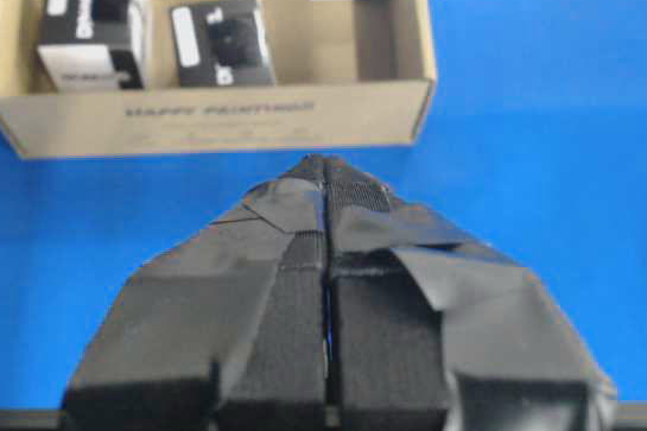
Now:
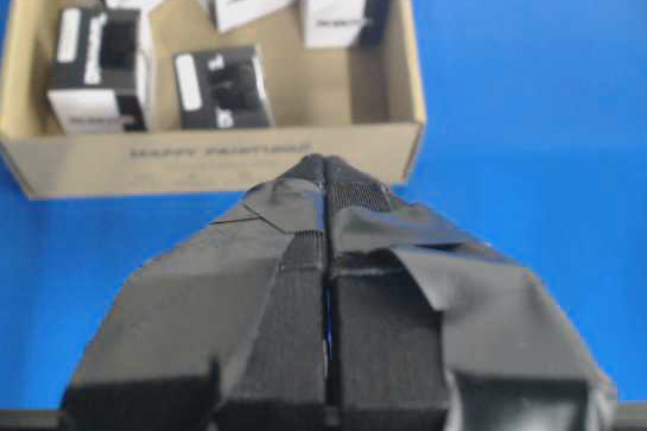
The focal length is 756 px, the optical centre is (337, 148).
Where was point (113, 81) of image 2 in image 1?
[106, 35]
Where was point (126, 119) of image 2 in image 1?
[121, 76]
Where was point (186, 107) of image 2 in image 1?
[184, 63]
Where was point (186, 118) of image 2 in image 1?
[185, 75]
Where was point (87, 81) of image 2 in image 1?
[79, 35]
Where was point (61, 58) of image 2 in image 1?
[51, 11]
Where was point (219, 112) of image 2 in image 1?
[218, 68]
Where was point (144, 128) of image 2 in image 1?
[140, 86]
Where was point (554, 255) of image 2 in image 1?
[569, 218]
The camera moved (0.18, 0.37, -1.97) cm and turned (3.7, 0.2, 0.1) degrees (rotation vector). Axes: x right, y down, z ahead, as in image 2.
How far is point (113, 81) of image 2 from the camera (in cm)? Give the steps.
Same point in image 1: (106, 35)
Lens distortion: small
Corrected for the turn = (106, 35) rotated by (-3.7, -0.2, -0.1) degrees = (105, 85)
Parallax in x = 105 - 113 = -8 px, too small to triangulate
Depth by eye: about 41.3 cm
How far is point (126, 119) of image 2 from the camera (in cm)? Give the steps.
Same point in image 1: (121, 76)
Lens distortion: small
Corrected for the turn = (121, 76) rotated by (-3.7, -0.2, -0.1) degrees = (119, 125)
Parallax in x = 119 - 126 = -7 px, too small to triangulate
Depth by eye: about 43.5 cm
